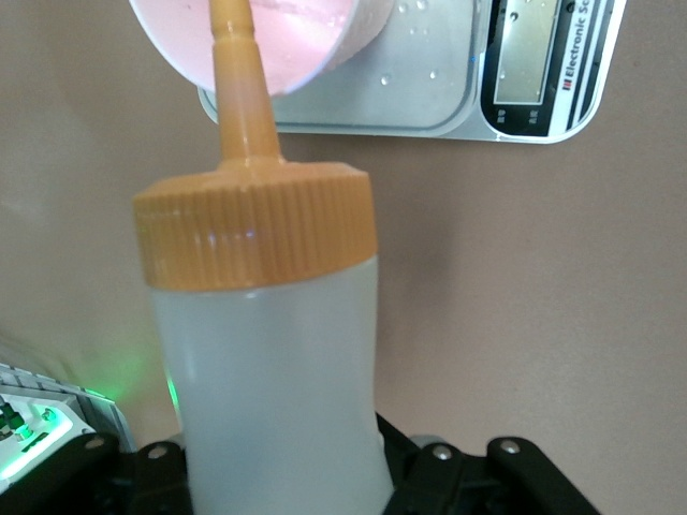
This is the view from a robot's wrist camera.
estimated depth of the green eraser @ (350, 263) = Green eraser not found.
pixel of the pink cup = (295, 42)
